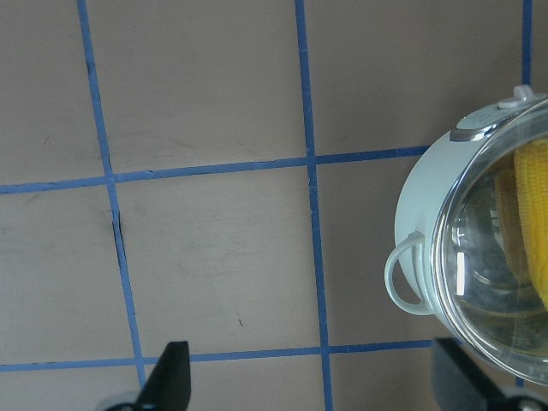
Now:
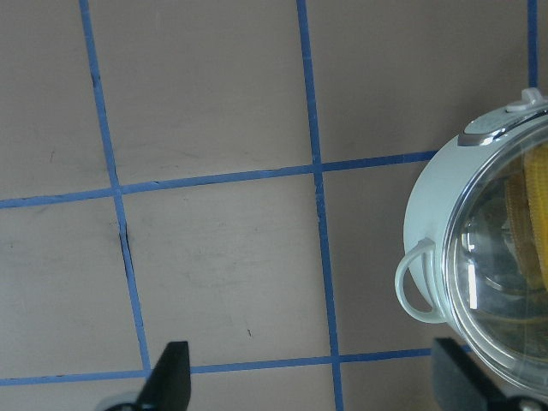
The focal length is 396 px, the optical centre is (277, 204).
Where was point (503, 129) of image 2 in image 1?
[495, 125]
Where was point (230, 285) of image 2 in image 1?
[222, 275]
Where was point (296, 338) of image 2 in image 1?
[287, 329]
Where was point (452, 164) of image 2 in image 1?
[444, 159]
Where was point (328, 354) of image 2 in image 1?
[318, 344]
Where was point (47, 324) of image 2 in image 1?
[39, 311]
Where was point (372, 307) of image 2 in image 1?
[363, 300]
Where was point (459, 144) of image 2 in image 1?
[451, 139]
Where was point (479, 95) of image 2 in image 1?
[473, 91]
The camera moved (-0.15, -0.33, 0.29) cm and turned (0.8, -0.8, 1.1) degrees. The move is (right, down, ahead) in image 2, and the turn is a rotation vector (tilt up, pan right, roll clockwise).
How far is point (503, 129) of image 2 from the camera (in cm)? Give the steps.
In image 1: (495, 125)
Lens distortion: small
Corrected for the turn = (495, 125) rotated by (-0.8, 0.8, -1.1) degrees = (500, 126)
Shift in x = 500 − 503 = -3 px, too small to triangulate
Estimated depth ≈ 32.9 cm
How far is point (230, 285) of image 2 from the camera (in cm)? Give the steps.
In image 1: (222, 275)
Lens distortion: small
Corrected for the turn = (222, 275) rotated by (-0.8, 0.8, -1.1) degrees = (229, 282)
Shift in y = 282 − 285 = -3 px, too small to triangulate
Estimated depth ≈ 48.0 cm
